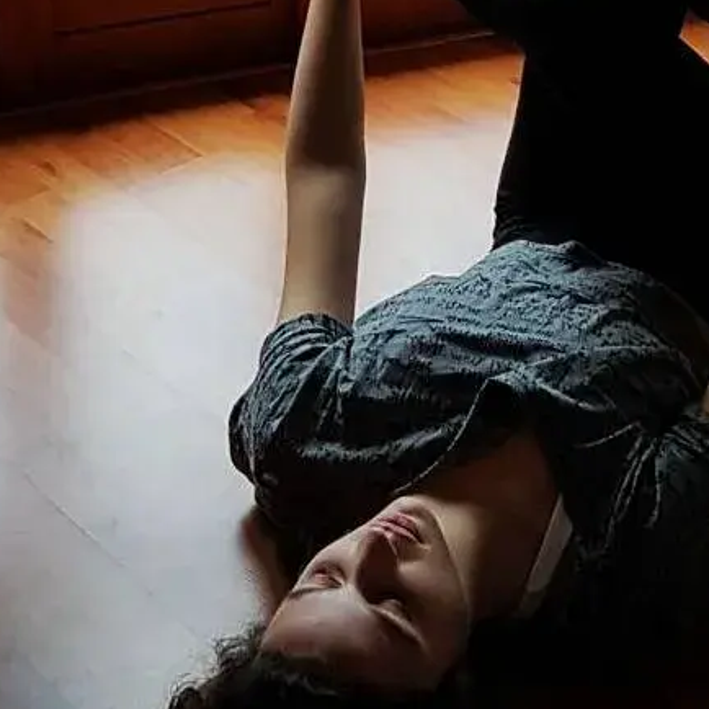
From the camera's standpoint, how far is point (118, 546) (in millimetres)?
2260

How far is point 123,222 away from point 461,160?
504 millimetres

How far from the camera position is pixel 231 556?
7.34ft

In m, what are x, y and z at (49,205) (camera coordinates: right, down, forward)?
(-0.42, -0.21, 3.04)

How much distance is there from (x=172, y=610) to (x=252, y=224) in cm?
91

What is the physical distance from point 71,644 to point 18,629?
60 millimetres

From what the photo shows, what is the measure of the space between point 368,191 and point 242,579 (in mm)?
967

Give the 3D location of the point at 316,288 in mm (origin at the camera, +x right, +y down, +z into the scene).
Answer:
(-38, -65, 2163)

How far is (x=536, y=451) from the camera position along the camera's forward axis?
6.27 feet

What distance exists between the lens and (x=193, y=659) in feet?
6.81

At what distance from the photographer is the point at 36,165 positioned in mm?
3174

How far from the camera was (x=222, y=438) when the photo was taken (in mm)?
2444

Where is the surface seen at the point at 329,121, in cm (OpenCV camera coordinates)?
(-3, -24, 225)

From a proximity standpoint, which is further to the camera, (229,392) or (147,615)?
(229,392)

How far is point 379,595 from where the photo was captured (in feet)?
5.59

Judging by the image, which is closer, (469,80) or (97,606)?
(97,606)

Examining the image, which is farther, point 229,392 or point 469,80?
point 469,80

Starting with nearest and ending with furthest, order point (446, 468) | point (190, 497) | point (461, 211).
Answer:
point (446, 468)
point (190, 497)
point (461, 211)

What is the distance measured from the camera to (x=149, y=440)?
245cm

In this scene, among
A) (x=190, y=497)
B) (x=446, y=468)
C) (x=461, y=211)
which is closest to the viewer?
(x=446, y=468)

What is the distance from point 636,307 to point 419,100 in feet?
4.45

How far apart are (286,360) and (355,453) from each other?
13cm

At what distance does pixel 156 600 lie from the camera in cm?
217
